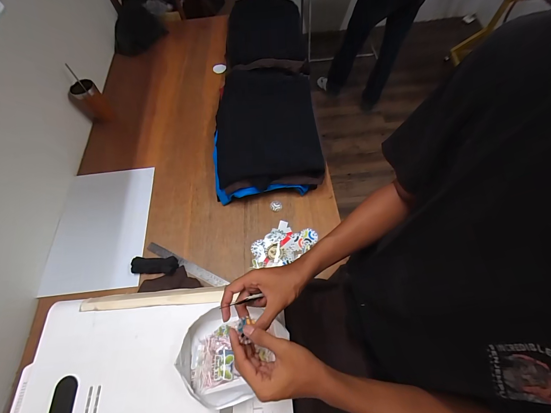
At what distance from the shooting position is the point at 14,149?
0.81 meters

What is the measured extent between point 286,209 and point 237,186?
173 millimetres

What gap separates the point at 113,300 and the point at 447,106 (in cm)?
69.7

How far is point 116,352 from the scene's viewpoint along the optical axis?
509 millimetres

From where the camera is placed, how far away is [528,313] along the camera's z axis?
0.28 meters

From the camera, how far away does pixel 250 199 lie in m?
0.84

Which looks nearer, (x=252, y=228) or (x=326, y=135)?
(x=252, y=228)

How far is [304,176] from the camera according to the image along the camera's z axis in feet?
2.58

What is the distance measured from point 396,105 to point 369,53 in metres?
0.51

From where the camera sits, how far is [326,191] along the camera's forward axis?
2.784 ft

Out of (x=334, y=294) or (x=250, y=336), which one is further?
(x=334, y=294)

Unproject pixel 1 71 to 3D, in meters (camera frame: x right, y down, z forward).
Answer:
(-0.846, -0.417, 0.793)

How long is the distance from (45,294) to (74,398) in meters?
0.45

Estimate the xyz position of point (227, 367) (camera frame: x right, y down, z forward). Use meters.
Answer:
(-0.088, 0.300, 0.477)

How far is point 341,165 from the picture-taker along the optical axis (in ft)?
6.01

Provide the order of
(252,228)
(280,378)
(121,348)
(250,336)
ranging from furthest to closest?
1. (252,228)
2. (121,348)
3. (250,336)
4. (280,378)

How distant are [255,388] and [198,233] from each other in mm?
534

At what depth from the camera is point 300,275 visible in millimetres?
411

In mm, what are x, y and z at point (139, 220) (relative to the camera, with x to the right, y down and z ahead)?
(-503, 51, 948)

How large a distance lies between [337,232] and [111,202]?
2.707 ft

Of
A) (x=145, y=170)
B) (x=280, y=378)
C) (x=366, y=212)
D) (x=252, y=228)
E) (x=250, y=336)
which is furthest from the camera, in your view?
(x=145, y=170)

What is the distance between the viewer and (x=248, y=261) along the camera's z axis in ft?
2.49

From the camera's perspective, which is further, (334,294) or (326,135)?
(326,135)
